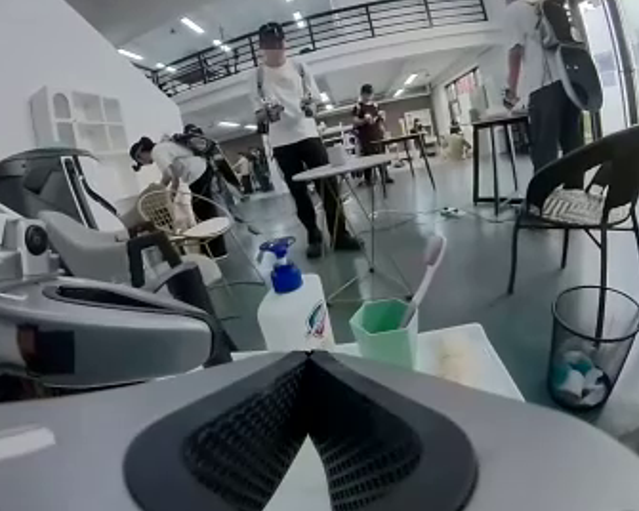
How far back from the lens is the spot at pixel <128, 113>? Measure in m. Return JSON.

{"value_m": 2.733}

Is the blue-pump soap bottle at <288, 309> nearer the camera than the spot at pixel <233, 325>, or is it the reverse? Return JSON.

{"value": "blue-pump soap bottle at <288, 309>"}

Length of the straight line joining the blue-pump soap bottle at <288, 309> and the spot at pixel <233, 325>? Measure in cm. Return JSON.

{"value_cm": 132.6}

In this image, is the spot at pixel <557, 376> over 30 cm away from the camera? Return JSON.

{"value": true}

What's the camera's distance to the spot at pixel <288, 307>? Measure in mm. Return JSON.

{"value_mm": 278}

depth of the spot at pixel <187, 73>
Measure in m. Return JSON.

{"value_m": 5.450}

